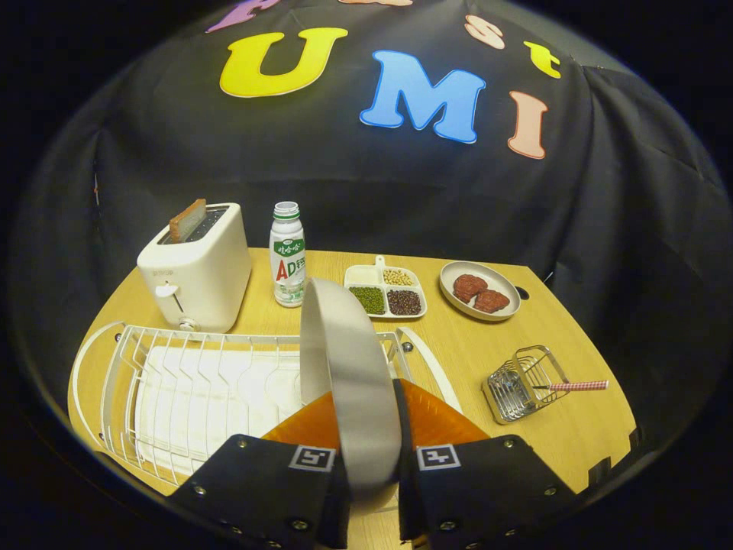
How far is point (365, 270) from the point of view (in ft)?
1.685

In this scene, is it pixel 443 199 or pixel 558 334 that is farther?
pixel 443 199

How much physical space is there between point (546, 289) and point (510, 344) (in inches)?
13.68

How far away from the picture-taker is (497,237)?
0.792 m

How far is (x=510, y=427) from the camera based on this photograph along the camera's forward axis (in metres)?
0.241

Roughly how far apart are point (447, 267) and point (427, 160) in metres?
0.352

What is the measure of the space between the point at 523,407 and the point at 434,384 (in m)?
0.133

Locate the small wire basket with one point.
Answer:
(522, 382)

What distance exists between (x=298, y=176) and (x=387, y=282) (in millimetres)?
382

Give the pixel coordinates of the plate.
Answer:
(350, 382)

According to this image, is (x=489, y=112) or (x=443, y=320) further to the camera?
(x=489, y=112)

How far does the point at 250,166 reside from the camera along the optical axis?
20.76 inches

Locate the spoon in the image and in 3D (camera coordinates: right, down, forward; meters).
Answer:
(575,386), at (0.245, 0.148, 0.187)

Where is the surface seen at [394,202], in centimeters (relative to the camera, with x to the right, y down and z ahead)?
(7.5, -23.0, 66.6)

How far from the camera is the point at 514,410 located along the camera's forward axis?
0.231 meters

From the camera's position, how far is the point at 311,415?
3.59 inches

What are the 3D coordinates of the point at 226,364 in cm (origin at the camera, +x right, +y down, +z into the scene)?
(-19.7, 14.0, 28.8)

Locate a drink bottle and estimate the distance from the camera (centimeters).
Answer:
(287,256), 35.3 centimeters

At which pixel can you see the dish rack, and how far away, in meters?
(190, 382), 0.245 meters

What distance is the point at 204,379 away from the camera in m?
0.258

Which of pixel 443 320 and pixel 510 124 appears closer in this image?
pixel 443 320

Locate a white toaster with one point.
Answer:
[198,267]

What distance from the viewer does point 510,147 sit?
1.996 feet
